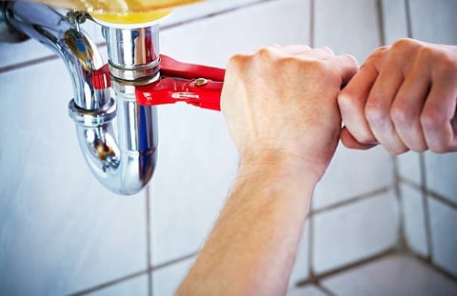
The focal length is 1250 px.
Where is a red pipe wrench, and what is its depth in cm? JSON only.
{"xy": [184, 85], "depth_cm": 130.8}
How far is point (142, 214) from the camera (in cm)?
173.4
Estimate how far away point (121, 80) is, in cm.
130.8
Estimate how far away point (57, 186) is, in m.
1.616
